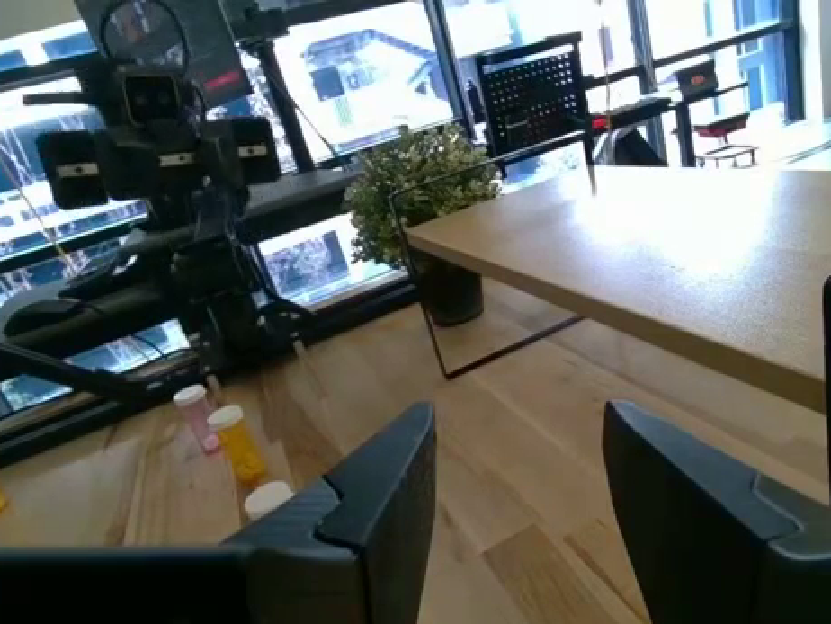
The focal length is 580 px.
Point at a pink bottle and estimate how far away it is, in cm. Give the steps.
Location: (193, 401)
Opposite edges: (185, 389), (218, 445)
Span in pixels = √((218 − 185)² + (445 − 389)²) = 65 px
Physical span ≈ 6.6 cm
Depth = focal length × physical span ÷ span in pixels = 580 × 6.6 ÷ 65 = 58.9 cm
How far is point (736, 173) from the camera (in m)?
0.403
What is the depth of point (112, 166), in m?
0.477
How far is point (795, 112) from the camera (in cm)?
373.0
